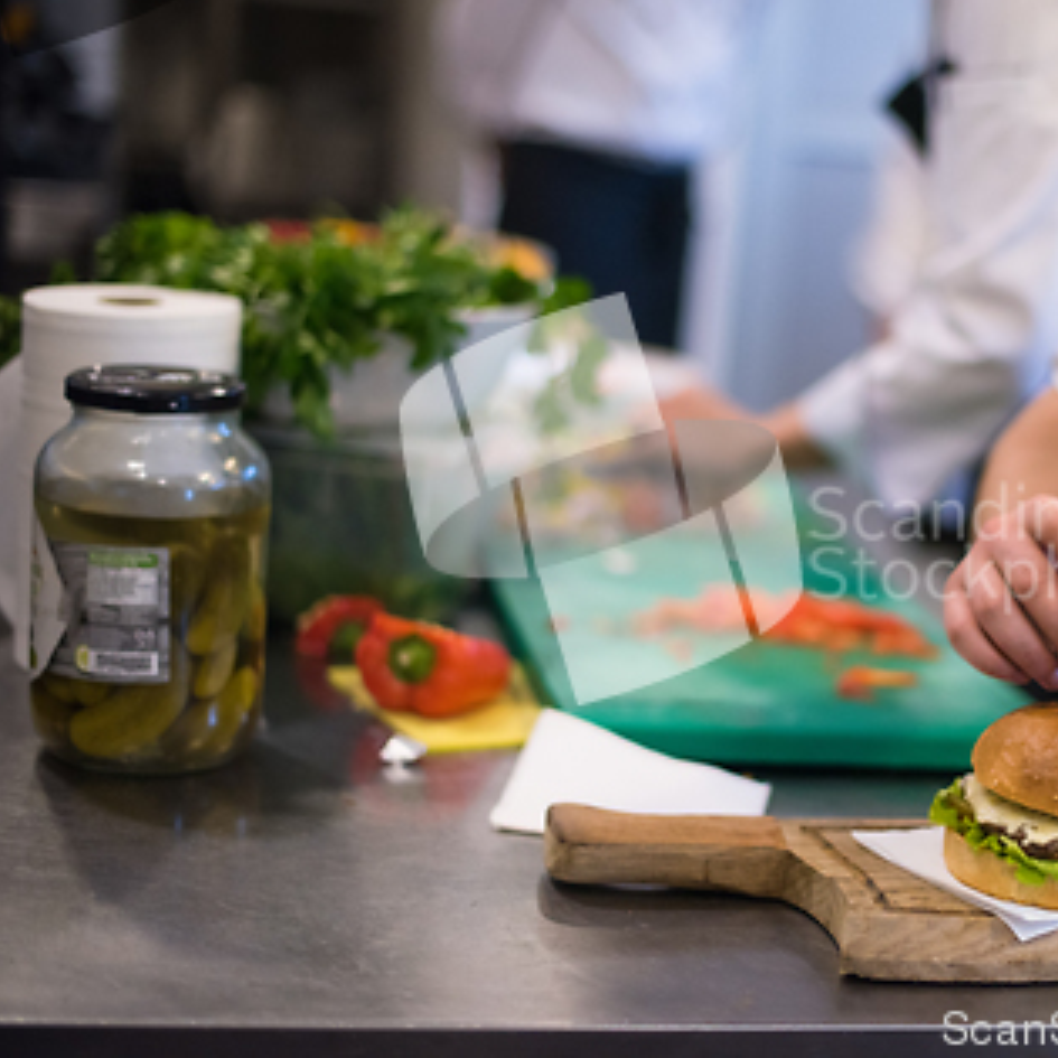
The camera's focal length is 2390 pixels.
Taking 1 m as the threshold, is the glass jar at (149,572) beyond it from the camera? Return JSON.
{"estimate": true}

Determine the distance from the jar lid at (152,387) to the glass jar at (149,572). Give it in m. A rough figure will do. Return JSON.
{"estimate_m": 0.1}

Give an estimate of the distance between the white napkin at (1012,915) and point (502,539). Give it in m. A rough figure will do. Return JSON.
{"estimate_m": 0.6}

